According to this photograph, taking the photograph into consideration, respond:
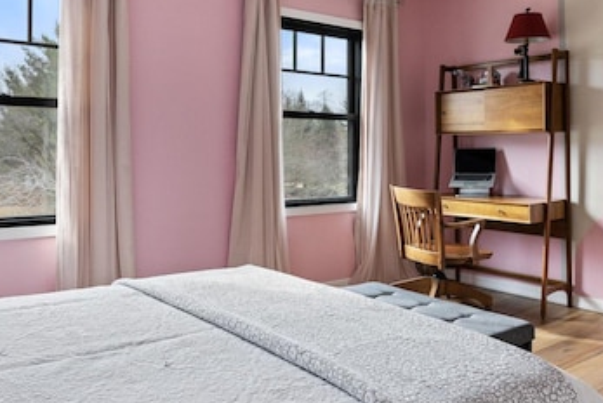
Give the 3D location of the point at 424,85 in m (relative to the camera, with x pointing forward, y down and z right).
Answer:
(5.12, -1.02, 1.06)

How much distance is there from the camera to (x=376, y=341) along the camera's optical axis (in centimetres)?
149

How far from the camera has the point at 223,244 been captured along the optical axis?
388 cm

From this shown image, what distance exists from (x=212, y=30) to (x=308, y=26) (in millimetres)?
924

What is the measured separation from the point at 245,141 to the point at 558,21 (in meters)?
2.41

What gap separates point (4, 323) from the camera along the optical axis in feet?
5.21

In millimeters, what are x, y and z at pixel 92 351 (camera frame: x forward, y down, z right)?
(1407, 373, -521)

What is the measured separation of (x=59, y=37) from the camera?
3051 mm

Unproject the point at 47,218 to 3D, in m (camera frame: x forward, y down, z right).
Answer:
(3.17, 0.09, -1.45)

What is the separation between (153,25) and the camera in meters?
3.43

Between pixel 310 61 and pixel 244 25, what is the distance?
29.4 inches

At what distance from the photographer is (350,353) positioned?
139cm

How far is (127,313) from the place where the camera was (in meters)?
1.72

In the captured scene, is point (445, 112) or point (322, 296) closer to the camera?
point (322, 296)

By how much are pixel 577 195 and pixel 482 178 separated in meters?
0.66

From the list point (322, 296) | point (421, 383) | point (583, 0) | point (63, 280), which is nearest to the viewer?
point (421, 383)

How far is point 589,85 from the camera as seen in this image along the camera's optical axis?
13.5 ft

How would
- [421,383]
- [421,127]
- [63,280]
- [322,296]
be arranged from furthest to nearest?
1. [421,127]
2. [63,280]
3. [322,296]
4. [421,383]

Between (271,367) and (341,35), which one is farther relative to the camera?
(341,35)

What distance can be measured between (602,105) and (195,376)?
12.3ft

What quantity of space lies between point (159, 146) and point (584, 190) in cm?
294

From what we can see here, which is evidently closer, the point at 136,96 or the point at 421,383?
the point at 421,383

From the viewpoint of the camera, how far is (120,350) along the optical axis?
1.42 metres
